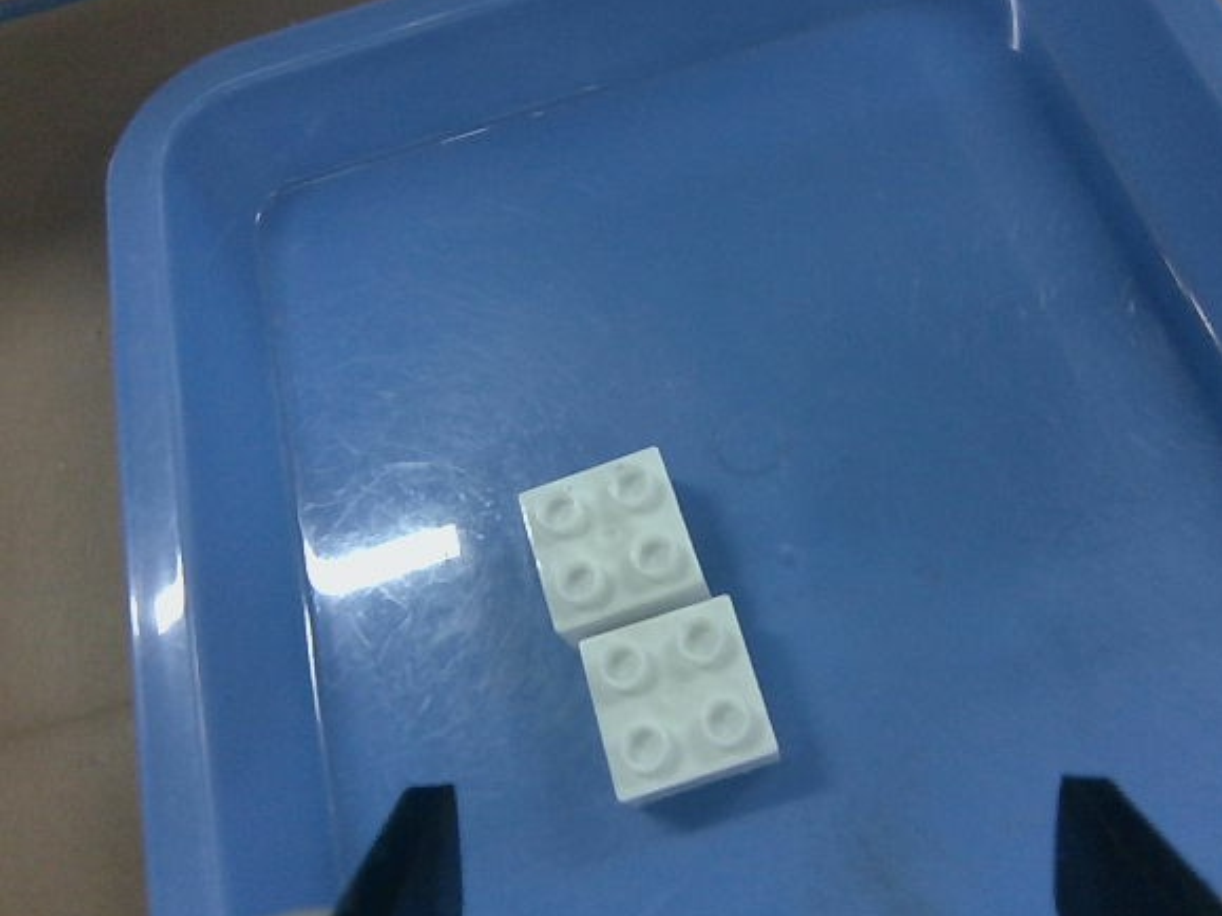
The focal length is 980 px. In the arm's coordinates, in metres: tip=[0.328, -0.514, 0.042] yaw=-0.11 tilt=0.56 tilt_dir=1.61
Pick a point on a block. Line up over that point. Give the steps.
Block: pixel (678, 701)
Going straight down, the gripper lands at: (760, 823)
Offset right in the image ≈ -0.013 m
Offset up in the image ≈ 0.022 m
Image right, in the arm's axes = (cos(yaw), sin(yaw)) = (cos(-0.11), sin(-0.11)) = (0.994, -0.110)
Image up, in the arm's axes = (-sin(yaw), cos(yaw)) = (0.110, 0.994)
Move = offset right · image right + offset up · image up = -0.013 · (0.994, -0.110) + 0.022 · (0.110, 0.994) = (-0.011, 0.023) m
Target = tip + move = (0.328, -0.514) + (-0.011, 0.023) = (0.317, -0.491) m
Distance to move = √((-0.011)² + 0.023²) = 0.025 m
Lined up to begin with (within 0.02 m)? 0.025 ≥ 0.02, so no
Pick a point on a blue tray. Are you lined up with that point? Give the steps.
Blue tray: pixel (950, 243)
Going straight down, the gripper lands at: (760, 823)
Offset right in the image ≈ 0.055 m
Offset up in the image ≈ 0.132 m
Image right, in the arm's axes = (cos(yaw), sin(yaw)) = (cos(-0.11), sin(-0.11)) = (0.994, -0.110)
Image up, in the arm's axes = (-sin(yaw), cos(yaw)) = (0.110, 0.994)
Move = offset right · image right + offset up · image up = 0.055 · (0.994, -0.110) + 0.132 · (0.110, 0.994) = (0.069, 0.125) m
Target = tip + move = (0.328, -0.514) + (0.069, 0.125) = (0.397, -0.389) m
Distance to move = √(0.069² + 0.125²) = 0.143 m
Lined up (within 0.02 m)? 0.143 ≥ 0.02, so no
